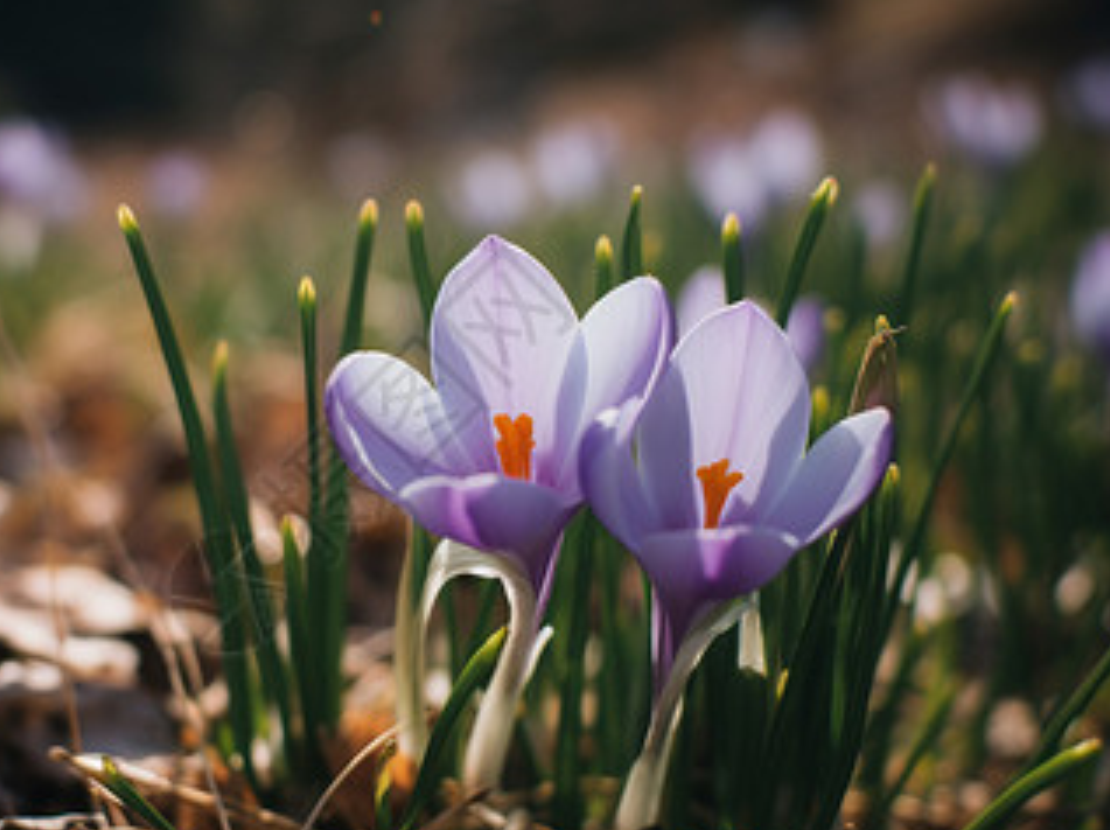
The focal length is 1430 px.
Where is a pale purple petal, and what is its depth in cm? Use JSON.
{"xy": [502, 344], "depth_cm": 22.4}
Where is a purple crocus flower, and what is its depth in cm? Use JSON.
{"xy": [726, 471], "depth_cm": 21.7}
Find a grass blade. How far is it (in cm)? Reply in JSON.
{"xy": [204, 495], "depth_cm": 25.8}
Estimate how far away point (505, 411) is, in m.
0.225
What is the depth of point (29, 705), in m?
0.309
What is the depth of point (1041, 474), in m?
0.351
